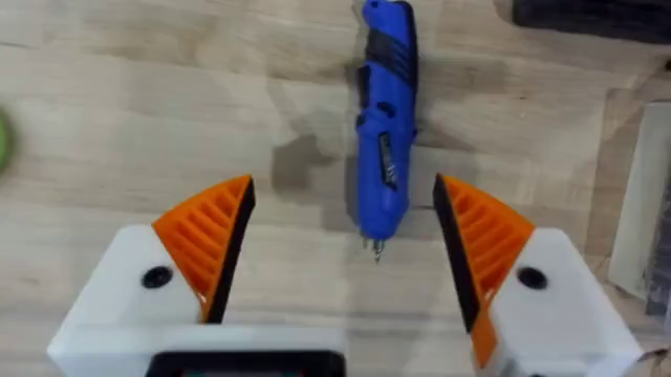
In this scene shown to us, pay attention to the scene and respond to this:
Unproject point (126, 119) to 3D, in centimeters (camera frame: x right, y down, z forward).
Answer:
(-19.4, -5.8, 34.9)

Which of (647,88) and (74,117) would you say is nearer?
(74,117)

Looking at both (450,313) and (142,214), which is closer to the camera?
(142,214)

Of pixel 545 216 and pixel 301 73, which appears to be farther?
pixel 545 216

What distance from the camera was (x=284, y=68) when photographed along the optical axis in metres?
0.355

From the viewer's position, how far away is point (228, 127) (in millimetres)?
356

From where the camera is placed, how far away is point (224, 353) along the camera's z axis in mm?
107

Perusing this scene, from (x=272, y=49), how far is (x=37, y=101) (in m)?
0.214

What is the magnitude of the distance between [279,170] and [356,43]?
0.139 m

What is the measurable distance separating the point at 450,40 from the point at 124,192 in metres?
0.337

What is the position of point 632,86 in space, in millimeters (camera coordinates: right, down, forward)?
(292, -97, 382)

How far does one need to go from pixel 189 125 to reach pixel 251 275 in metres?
0.154

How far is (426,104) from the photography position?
1.207 ft

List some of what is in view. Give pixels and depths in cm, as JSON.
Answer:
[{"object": "blue screwdriver", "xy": [387, 125], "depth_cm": 32.8}]

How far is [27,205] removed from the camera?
348 millimetres

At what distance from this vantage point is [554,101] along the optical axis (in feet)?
1.237

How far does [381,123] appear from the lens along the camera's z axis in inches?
12.94

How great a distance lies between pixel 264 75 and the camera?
0.354 meters
